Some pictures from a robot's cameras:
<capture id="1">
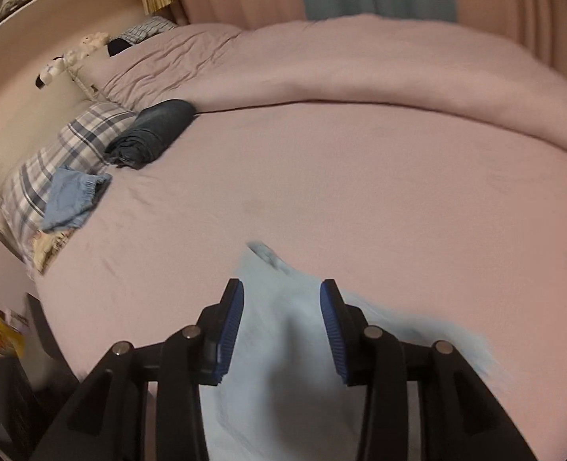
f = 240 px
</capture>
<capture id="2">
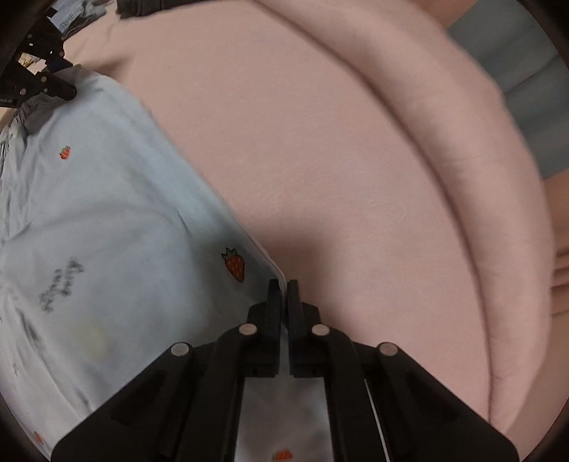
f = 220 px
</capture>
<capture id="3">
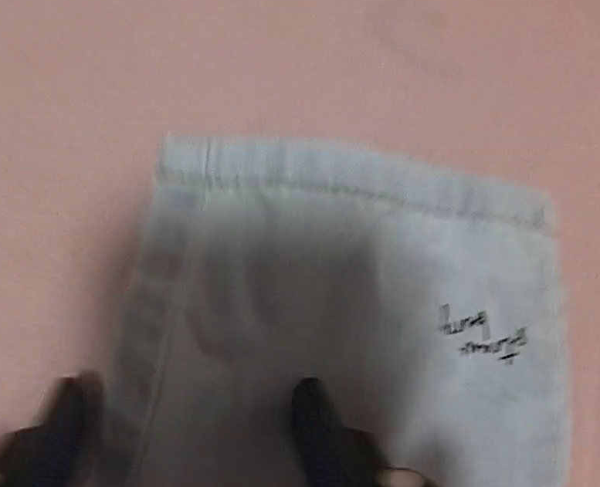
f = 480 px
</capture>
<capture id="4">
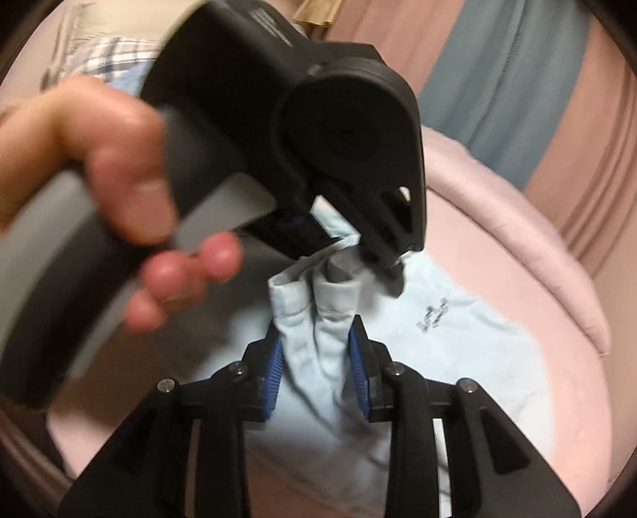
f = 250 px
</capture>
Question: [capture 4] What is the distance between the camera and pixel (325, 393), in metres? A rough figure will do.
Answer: about 0.11 m

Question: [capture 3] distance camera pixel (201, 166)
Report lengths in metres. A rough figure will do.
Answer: about 0.12 m

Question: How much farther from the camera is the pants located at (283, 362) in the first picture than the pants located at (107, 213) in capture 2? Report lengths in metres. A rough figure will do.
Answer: 0.08 m

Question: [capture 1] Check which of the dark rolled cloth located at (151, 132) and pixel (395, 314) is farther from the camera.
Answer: the dark rolled cloth located at (151, 132)

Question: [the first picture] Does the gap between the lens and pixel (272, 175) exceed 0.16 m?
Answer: yep

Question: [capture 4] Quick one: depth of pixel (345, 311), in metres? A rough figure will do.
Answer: about 0.12 m

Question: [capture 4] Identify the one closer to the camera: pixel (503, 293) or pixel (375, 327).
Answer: pixel (375, 327)

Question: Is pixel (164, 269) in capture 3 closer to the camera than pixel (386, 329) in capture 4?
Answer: yep

